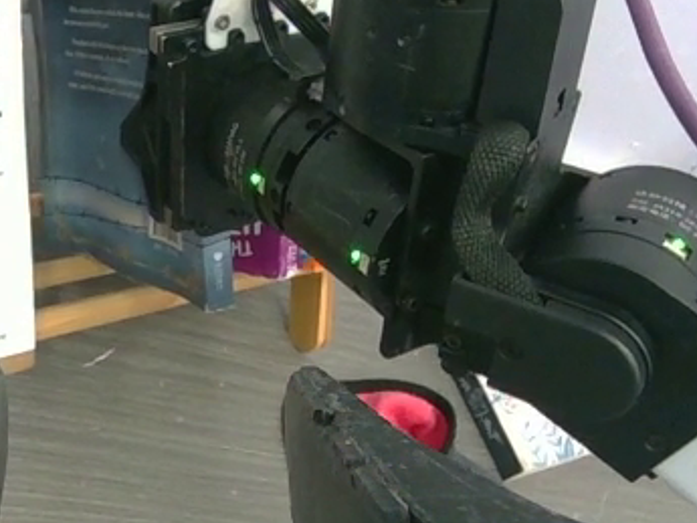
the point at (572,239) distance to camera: 26cm
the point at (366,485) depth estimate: 9cm
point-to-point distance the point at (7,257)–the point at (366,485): 25cm
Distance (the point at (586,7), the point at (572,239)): 6cm
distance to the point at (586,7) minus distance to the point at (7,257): -6cm
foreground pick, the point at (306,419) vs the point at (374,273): The point at (306,419)
